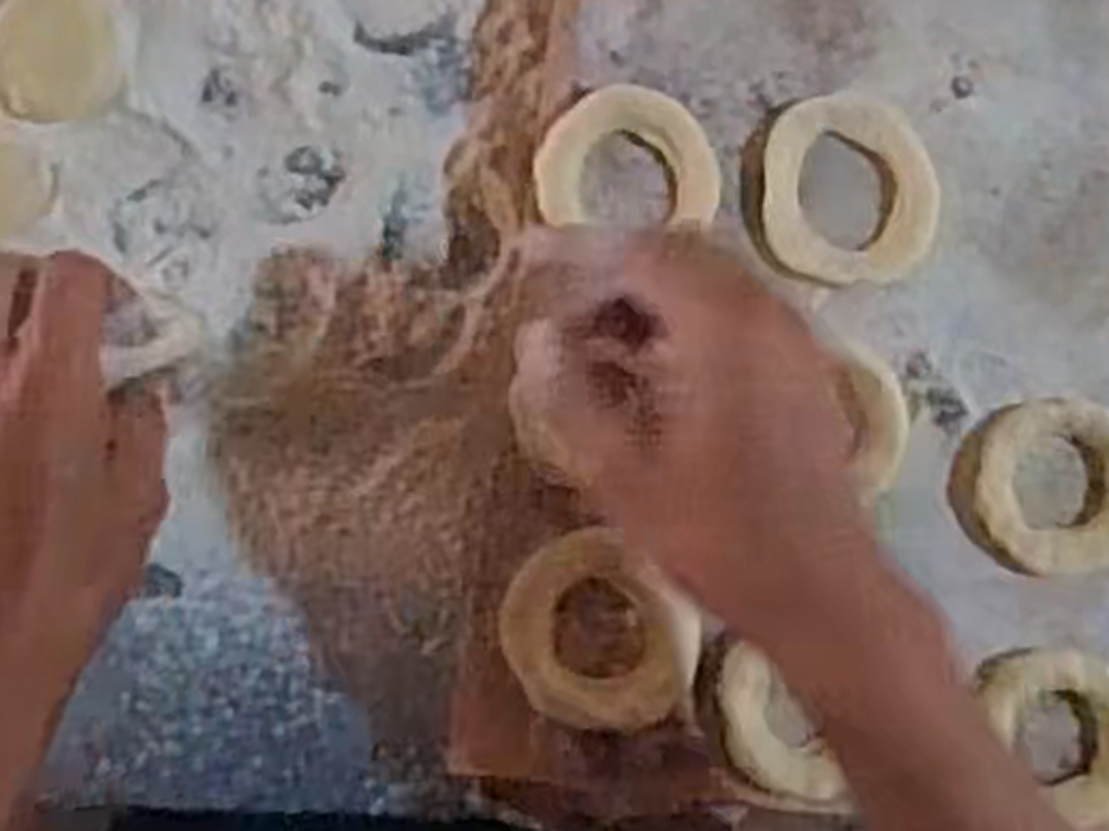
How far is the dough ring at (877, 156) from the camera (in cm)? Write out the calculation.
Endpoints: (847, 94), (847, 289)
Actual size: about 6.8 cm
Apparent size = 289 - 94 = 195 px
Focal length: about 1460 px
Depth = focal length * actual size / apparent size = 1460 * 6.8 / 195 = 50.9 cm
